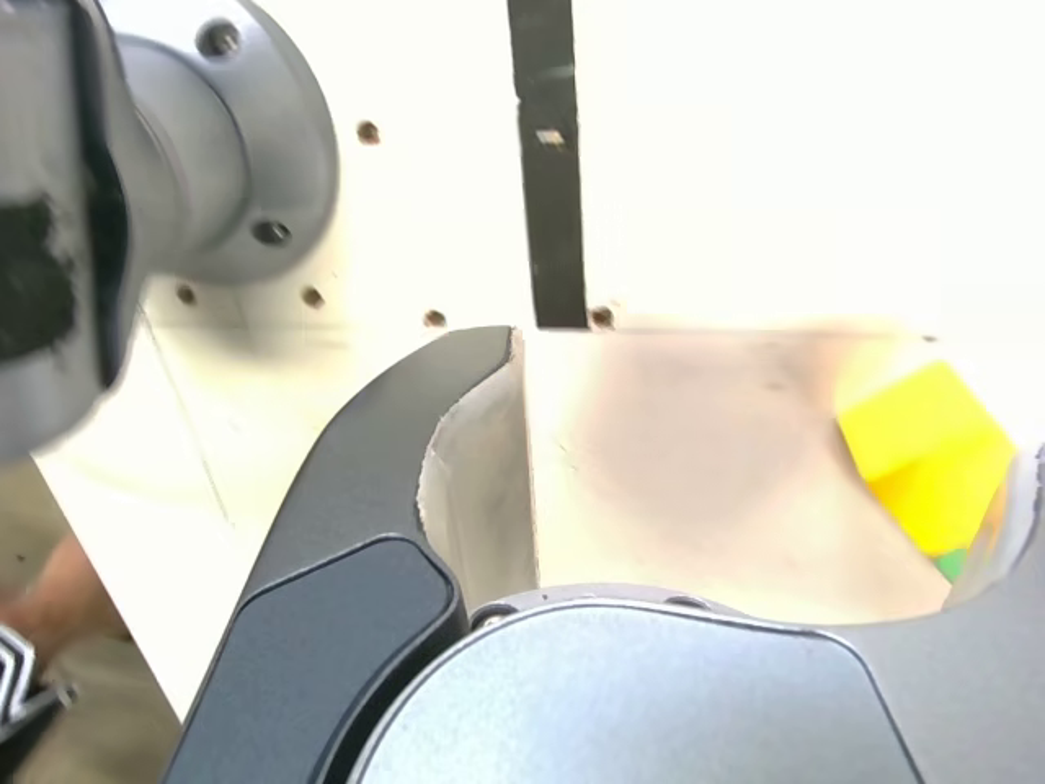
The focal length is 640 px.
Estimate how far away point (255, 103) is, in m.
0.204
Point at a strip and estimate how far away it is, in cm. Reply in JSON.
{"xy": [547, 162], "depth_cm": 21.1}
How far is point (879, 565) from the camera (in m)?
0.267
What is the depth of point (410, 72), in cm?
20.6
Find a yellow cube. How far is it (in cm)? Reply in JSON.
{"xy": [918, 453], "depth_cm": 20.1}
